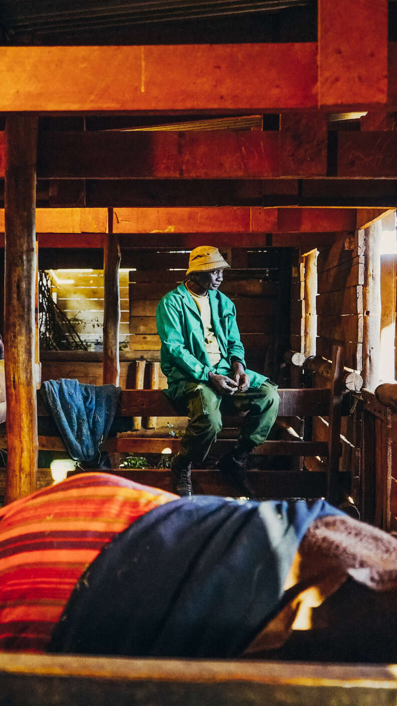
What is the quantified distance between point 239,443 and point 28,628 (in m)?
3.43

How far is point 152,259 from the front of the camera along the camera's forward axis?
30.7 ft

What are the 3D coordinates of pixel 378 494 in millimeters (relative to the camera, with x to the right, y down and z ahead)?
(1613, 1269, 4277)

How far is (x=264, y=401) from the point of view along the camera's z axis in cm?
424

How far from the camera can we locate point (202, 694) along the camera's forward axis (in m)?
0.95

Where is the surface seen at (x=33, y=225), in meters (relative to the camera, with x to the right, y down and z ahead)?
(-1.22, -0.94, 3.53)

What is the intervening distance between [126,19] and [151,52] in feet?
9.33

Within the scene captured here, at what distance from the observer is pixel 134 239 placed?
686 cm

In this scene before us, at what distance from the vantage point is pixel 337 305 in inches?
235

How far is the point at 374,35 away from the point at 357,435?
3.51 m

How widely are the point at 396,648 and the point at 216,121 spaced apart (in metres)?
5.62

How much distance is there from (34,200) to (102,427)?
2149mm

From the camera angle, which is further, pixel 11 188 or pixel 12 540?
pixel 11 188

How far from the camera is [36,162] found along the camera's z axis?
11.2 ft

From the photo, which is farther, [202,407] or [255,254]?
[255,254]

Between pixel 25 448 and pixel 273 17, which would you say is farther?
pixel 273 17

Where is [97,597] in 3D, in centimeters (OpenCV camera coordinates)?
(-22, 54, 106)

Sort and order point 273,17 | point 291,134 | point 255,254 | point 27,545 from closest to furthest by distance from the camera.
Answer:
point 27,545
point 291,134
point 273,17
point 255,254

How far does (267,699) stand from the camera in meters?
0.95

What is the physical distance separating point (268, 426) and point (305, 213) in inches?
103

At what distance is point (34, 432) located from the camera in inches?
140

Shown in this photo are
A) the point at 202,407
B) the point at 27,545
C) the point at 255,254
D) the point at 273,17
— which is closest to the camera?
the point at 27,545

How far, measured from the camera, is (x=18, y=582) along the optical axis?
3.73 ft
